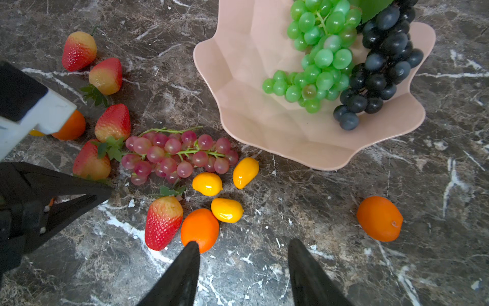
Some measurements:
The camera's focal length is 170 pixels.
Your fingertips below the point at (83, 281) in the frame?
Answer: nope
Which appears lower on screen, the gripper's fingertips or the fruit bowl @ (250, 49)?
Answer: the gripper's fingertips
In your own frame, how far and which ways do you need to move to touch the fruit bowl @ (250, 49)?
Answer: right by 0.012 metres, up by 0.099 metres and forward by 0.215 metres
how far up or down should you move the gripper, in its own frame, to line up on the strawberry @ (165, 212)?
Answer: down by 0.057 metres
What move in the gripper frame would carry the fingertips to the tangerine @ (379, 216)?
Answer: right by 0.145 metres, down by 0.051 metres and forward by 0.070 metres
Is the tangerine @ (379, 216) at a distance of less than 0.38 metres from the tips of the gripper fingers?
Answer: yep
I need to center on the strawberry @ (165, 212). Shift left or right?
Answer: left
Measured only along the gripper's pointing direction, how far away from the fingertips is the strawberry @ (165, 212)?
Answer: 0.084 metres
